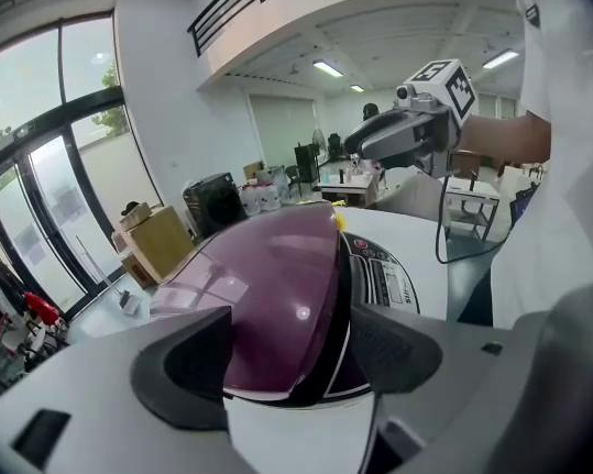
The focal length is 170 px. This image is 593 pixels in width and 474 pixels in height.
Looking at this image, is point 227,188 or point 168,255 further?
point 227,188

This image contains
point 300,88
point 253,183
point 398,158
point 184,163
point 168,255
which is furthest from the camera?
point 300,88

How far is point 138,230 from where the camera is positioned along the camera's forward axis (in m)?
1.163

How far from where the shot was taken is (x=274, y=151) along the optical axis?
3.981 meters

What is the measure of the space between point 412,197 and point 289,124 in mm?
4568

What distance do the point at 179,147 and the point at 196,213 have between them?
1264mm

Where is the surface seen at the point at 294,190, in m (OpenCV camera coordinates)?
(-0.058, -1.253, 4.365)

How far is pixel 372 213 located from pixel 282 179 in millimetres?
3238

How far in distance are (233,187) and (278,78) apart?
11.186ft

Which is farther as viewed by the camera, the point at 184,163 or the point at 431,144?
the point at 184,163

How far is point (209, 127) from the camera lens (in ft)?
8.012

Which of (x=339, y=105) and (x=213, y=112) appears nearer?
(x=213, y=112)

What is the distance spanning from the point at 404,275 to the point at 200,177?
3230 mm

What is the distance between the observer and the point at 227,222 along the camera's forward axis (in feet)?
7.383

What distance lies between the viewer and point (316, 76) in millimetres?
3204

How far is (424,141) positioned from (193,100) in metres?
3.484

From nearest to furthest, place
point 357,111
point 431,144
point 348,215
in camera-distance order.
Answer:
point 431,144 < point 348,215 < point 357,111

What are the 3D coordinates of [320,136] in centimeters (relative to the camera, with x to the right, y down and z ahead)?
(90.1, -362.3, 536.9)

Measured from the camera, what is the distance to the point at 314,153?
14.307ft

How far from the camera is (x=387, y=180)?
12.406 ft

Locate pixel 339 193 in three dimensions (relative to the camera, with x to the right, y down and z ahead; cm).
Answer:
(55.3, -56.2, 204.4)

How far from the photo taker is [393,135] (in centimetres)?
15.9

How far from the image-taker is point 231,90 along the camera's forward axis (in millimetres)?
2519
